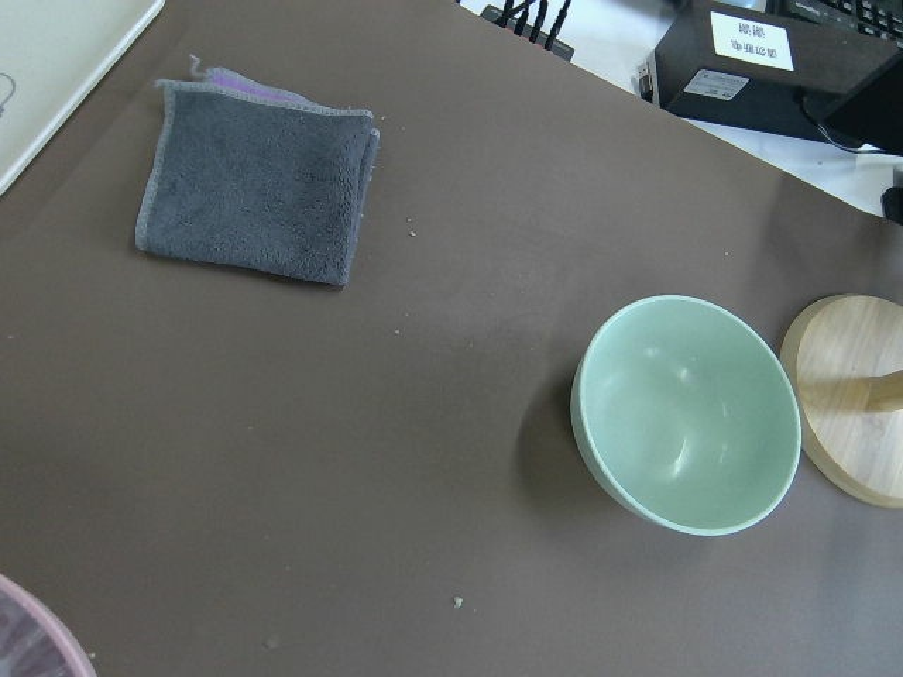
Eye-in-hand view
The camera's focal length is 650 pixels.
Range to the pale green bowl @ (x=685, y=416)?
40.5 centimeters

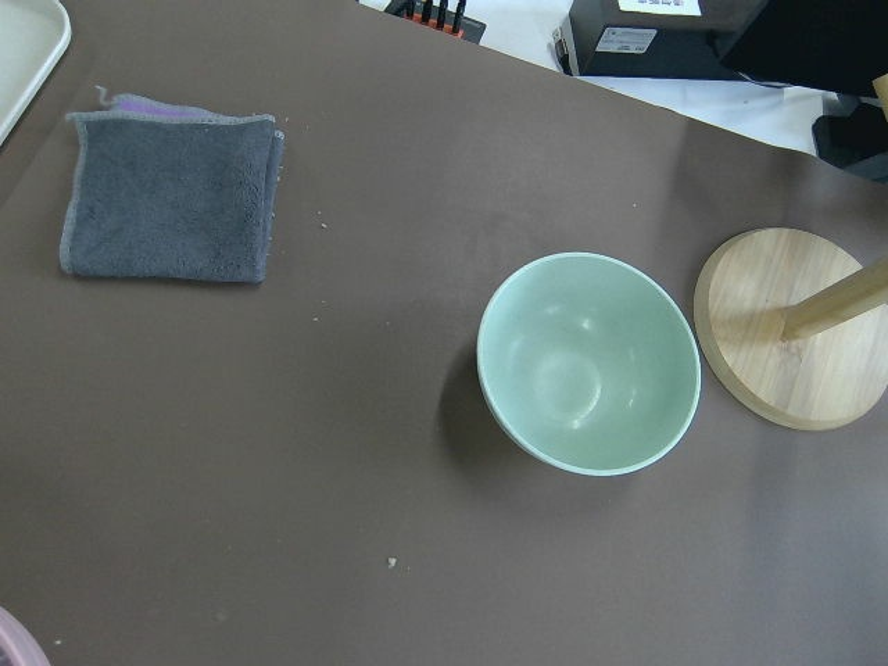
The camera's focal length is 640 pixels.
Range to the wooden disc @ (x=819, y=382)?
43.9 centimeters

